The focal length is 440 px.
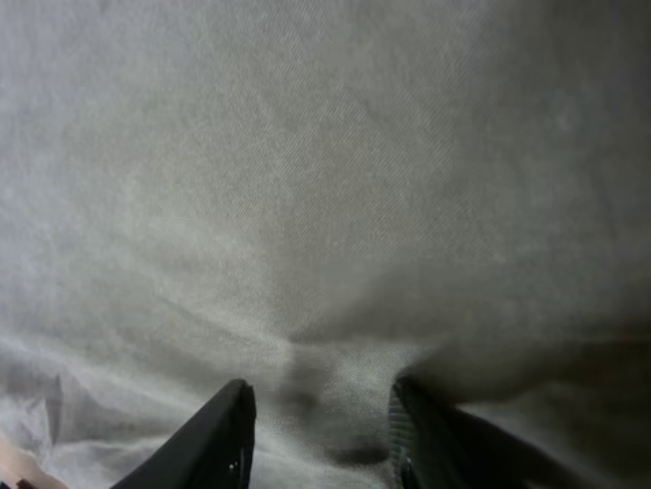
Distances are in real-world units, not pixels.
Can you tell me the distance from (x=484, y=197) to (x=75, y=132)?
4.38 inches

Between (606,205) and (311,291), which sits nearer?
(606,205)

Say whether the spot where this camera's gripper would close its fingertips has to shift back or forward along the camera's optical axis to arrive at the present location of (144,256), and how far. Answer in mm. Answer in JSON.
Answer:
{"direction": "forward", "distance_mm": 29}

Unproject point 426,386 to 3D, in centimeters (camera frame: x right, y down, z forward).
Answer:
(2.2, 3.0, 9.4)

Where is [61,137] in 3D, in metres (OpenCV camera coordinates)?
(-0.077, -0.031, 0.127)

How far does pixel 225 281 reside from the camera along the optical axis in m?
0.11

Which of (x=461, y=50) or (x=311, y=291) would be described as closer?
(x=461, y=50)

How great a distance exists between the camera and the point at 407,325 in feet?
0.30

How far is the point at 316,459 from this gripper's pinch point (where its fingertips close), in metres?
0.03

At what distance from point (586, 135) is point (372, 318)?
0.170 feet

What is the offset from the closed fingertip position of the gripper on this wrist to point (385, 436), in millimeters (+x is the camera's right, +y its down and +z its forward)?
(16, 11, 10)

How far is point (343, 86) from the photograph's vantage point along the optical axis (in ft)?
0.25

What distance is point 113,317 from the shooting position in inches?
5.75

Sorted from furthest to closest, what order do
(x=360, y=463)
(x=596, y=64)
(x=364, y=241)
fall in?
(x=360, y=463), (x=364, y=241), (x=596, y=64)

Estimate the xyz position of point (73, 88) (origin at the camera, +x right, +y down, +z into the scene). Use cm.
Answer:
(-6.6, -4.1, 11.4)

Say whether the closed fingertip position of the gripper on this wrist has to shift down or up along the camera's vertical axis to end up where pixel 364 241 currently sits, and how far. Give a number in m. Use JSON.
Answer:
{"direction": "up", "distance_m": 0.035}

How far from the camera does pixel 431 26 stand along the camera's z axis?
6.5cm

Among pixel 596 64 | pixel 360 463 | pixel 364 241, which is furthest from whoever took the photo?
pixel 360 463

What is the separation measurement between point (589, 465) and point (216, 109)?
0.10 m

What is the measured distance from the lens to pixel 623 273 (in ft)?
0.22

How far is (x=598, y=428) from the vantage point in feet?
0.25

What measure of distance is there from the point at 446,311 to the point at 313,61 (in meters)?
0.05

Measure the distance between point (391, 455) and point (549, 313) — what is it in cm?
5.0

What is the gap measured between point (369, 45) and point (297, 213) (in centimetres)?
3.6

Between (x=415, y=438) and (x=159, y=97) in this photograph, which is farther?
(x=159, y=97)

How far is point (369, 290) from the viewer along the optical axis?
91 mm

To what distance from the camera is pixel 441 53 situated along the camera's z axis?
0.07 metres
